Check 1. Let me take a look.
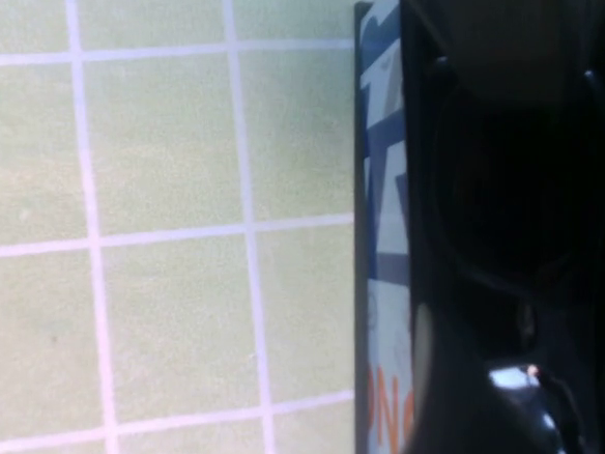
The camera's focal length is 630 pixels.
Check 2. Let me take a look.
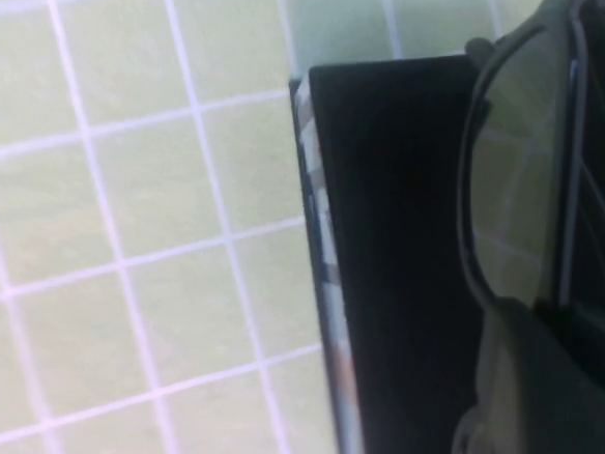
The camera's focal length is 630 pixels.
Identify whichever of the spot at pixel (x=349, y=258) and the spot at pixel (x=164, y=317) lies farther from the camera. the spot at pixel (x=164, y=317)
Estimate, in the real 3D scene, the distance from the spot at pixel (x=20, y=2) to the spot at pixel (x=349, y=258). 0.147 m
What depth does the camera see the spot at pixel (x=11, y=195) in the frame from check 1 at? 0.160 m
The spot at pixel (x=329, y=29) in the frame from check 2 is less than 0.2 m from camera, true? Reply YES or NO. NO
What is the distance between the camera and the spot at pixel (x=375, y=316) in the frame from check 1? 0.163 m
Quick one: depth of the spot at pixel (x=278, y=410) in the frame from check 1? 0.167 m
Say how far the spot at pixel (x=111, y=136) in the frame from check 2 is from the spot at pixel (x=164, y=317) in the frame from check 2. 0.069 m
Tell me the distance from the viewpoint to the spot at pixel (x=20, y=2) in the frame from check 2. 0.225 m
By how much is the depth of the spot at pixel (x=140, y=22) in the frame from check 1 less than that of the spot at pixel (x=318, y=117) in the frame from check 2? 0.034 m
